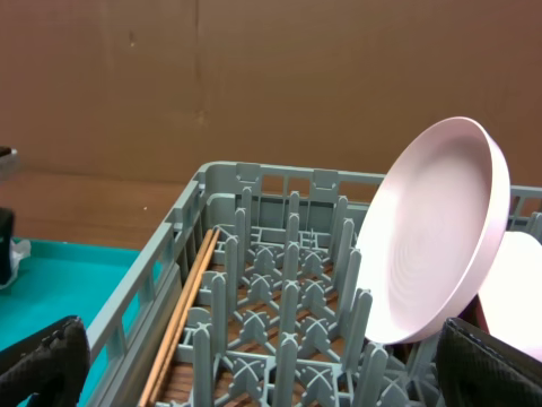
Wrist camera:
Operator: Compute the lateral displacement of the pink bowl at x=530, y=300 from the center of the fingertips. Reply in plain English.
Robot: It comes to 15.8 cm to the right.
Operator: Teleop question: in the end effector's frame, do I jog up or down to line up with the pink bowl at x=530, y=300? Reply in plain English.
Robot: The gripper should go down.
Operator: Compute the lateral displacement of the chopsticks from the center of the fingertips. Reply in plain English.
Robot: It comes to 7.0 cm to the left.
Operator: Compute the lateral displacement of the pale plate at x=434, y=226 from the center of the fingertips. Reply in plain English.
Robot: It comes to 13.5 cm to the right.
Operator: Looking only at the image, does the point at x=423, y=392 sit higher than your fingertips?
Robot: No.
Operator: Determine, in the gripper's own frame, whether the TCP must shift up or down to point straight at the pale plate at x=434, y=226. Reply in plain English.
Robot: Move the gripper down.
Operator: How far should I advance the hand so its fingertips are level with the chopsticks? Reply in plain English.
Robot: 19.5 cm more.
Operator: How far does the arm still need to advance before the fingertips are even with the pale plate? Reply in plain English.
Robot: 18.2 cm.
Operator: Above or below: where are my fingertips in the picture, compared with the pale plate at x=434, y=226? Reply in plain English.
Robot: The fingertips appear below the pale plate at x=434, y=226 in the picture.
